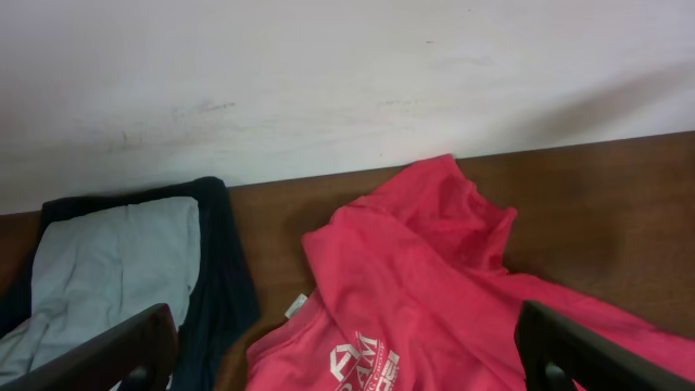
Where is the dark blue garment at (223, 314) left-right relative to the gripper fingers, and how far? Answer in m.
My estimate is 0.150 meters to the left.
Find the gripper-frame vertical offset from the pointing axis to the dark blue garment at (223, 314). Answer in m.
Shift 0.241 meters down.
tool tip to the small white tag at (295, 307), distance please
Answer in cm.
37.3 centimeters, roughly.
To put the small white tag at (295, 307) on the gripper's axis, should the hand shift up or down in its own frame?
Move the gripper down.
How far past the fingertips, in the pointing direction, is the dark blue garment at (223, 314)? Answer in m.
0.245 meters from the fingertips.
